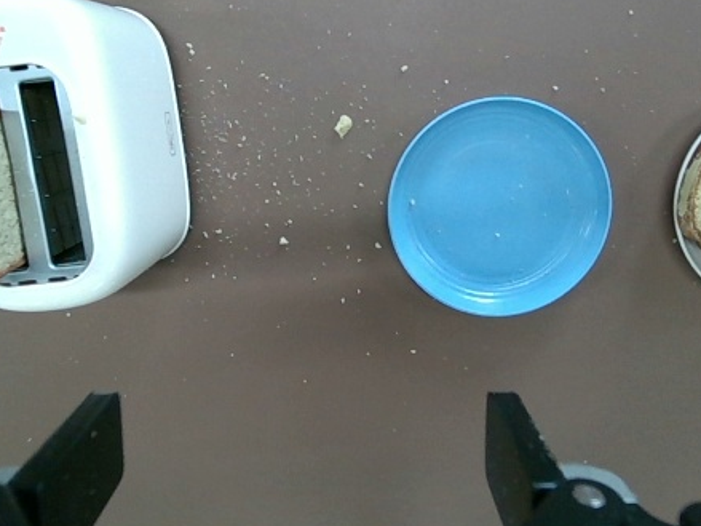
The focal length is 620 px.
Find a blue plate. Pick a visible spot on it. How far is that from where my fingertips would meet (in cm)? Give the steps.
Where the fingertips would meet: at (306, 405), depth ≈ 16.4 cm
Blue plate: at (502, 197), depth ≈ 56.2 cm
Ahead = object depth − fingertip depth = 56.2 − 16.4 = 39.8 cm
Right of the fingertips ≈ 15.2 cm
Down from the fingertips ≈ -3.9 cm
Distance = √(ahead² + right² + down²) = √(39.8² + 15.2² + (-3.9)²) = 42.8 cm
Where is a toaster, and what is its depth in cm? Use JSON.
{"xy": [75, 72], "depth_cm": 40.7}
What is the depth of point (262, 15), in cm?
55.5
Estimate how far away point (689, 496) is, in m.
0.601
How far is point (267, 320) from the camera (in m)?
0.593
